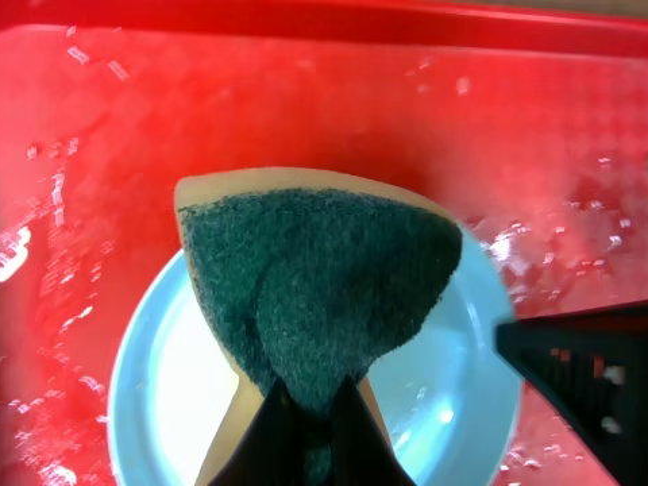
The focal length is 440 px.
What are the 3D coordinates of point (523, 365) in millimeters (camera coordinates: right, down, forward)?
(90, 55, 199)

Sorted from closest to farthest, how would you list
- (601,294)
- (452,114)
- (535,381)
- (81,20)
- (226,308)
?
(226,308) → (81,20) → (535,381) → (452,114) → (601,294)

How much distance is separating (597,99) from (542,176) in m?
0.056

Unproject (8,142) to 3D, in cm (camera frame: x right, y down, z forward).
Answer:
(-12.1, -3.9, 16.4)

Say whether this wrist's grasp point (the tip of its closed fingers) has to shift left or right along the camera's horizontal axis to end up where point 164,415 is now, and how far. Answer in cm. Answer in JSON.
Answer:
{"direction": "left", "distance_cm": 6.7}

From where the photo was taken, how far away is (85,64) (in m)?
0.170

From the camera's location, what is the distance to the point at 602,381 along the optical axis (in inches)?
6.53

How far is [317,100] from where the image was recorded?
0.197 meters

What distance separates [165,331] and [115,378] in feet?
0.087

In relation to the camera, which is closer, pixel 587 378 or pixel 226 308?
pixel 226 308

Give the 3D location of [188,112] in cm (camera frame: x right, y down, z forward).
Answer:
(-5.7, -5.4, 18.2)

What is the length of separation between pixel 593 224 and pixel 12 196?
283 mm

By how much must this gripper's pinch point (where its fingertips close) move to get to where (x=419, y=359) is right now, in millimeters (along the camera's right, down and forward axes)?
(50, 24, 122)

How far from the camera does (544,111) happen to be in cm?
23.2

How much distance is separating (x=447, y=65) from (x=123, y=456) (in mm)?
230

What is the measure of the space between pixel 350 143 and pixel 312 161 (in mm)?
20

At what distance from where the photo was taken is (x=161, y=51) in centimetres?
17.7

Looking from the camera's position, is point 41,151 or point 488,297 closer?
point 41,151

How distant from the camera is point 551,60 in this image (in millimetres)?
232

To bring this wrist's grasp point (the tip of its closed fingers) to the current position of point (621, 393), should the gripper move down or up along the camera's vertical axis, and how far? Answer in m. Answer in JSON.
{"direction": "down", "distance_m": 0.019}

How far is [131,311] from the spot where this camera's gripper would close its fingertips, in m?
0.116

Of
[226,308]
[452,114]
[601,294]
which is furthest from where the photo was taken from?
[601,294]

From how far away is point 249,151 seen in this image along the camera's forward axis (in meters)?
0.190

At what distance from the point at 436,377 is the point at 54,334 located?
0.572 feet

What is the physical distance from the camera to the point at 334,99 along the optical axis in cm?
19.9

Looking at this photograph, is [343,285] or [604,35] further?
[604,35]

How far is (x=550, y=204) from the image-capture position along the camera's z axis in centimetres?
23.6
